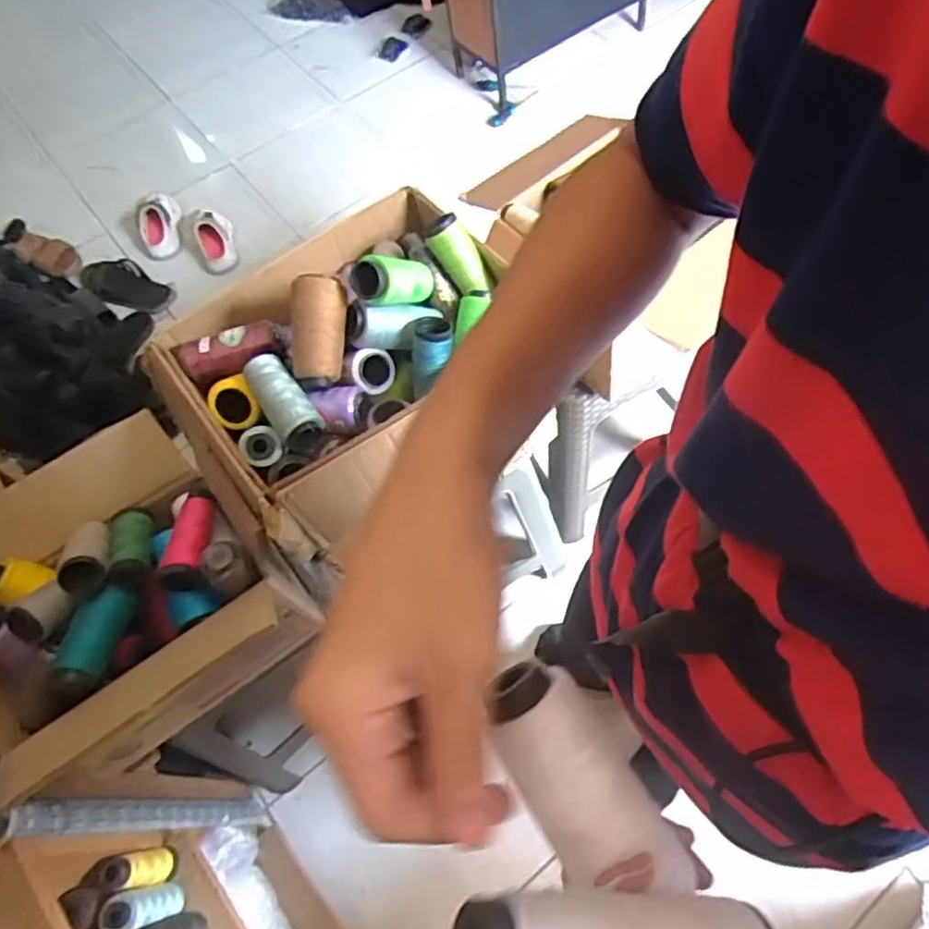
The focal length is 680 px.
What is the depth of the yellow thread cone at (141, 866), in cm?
84.5
